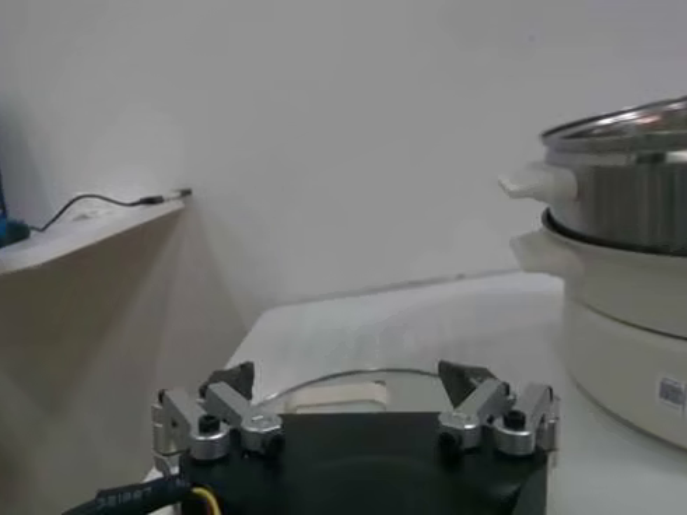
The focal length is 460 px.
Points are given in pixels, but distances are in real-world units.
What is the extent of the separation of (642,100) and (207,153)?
2.045 feet

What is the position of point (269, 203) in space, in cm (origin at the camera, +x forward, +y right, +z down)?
(73.2, -11.9, -8.6)

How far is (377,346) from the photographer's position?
0.56 meters

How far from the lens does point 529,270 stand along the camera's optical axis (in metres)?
0.38

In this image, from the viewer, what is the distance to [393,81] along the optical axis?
26.02 inches

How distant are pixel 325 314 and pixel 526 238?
0.36m

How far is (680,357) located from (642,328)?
0.03 meters

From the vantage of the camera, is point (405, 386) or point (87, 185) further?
point (87, 185)

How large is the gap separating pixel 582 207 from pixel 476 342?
234mm

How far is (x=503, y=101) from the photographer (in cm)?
65.1

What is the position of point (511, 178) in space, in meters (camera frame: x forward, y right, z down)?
(0.373, 0.134, -0.063)

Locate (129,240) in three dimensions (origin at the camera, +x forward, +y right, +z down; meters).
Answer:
(0.777, -0.370, -0.030)

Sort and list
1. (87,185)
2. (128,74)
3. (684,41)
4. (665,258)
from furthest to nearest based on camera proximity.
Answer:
(87,185)
(128,74)
(684,41)
(665,258)

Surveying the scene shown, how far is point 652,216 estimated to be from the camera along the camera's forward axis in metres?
0.28

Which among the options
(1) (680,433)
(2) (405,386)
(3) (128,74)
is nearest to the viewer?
(1) (680,433)

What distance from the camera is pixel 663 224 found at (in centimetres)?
28.0

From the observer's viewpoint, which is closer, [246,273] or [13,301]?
[246,273]

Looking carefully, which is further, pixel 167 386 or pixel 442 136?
pixel 167 386

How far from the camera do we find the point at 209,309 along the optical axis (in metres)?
0.80

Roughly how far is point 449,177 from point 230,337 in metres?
0.46

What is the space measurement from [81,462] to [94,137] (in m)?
0.67

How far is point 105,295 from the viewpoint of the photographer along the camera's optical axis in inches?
31.96

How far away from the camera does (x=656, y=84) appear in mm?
619
